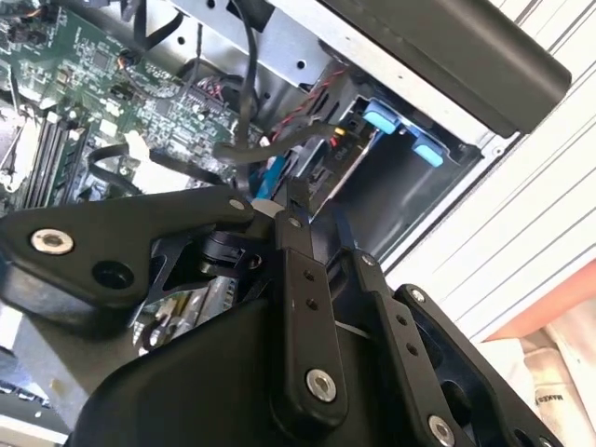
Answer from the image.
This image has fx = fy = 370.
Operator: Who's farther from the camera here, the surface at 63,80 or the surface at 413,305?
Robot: The surface at 63,80.
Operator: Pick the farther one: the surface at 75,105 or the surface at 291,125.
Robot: The surface at 75,105.
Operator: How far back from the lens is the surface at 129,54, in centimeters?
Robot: 28.8 cm.
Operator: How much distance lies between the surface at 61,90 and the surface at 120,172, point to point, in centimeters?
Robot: 8.2 cm.
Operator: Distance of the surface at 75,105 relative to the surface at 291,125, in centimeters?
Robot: 20.2 cm.
